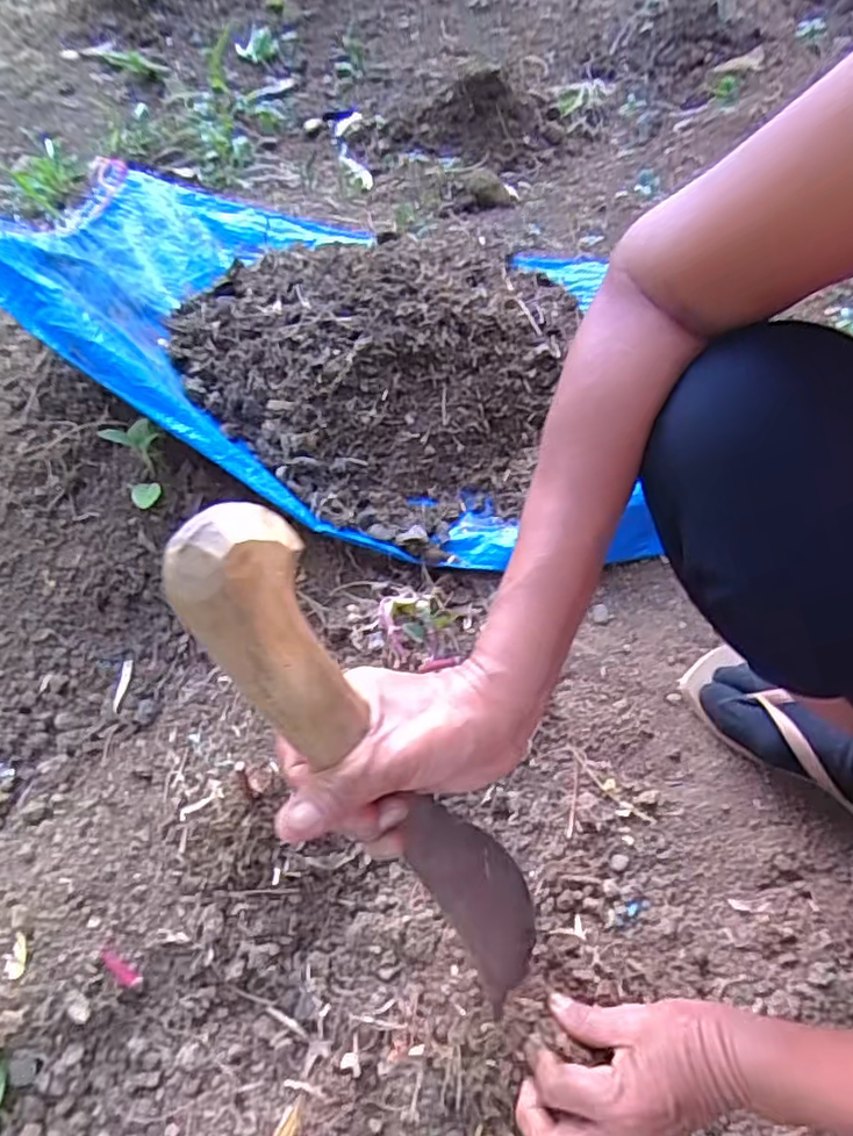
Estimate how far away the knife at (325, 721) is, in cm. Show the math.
Opposite edges: (188, 519), (534, 946)
True span parallel to the image plane ≈ 28.3 cm
Apparent span = √((534 − 188)² + (946 − 519)²) = 550 px
Focal length ≈ 690 px
Distance = focal length × true span ÷ apparent span = 690 × 28.3 ÷ 550 = 35.5 cm
